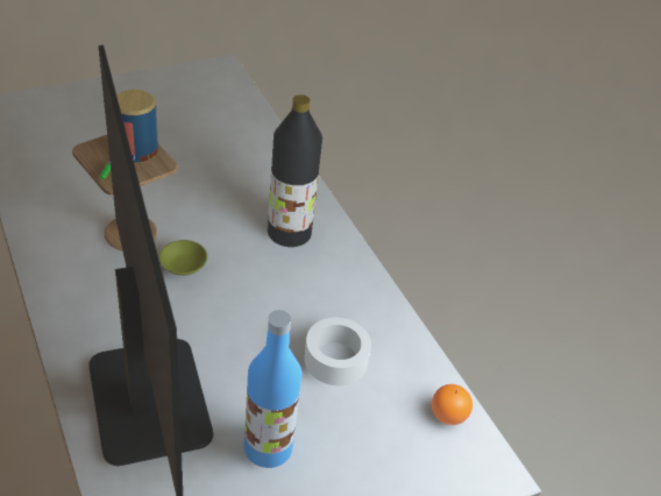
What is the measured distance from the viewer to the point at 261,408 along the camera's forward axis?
1.19m

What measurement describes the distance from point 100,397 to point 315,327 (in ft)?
1.21

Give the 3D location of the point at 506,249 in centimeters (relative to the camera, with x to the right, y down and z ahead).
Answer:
(57.0, 0.6, 278.2)

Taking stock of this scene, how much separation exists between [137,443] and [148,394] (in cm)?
9.1

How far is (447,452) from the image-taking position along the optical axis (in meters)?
1.35

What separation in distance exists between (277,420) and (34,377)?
1.25 meters

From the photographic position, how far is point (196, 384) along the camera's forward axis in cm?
138.0

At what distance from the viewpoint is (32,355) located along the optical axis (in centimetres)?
228.6

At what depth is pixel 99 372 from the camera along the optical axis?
4.523 ft

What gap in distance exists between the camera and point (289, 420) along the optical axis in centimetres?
122.7

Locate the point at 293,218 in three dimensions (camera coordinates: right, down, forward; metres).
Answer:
(-0.069, -0.056, 1.596)

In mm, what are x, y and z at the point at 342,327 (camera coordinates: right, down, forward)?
(21, 136, 1458)

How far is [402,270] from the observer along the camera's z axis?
2.67 meters

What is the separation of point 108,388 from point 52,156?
0.63 m

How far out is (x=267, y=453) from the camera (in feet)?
4.16

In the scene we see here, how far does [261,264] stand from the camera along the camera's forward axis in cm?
160.6

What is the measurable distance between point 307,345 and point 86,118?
32.31 inches

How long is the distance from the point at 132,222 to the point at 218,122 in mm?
854
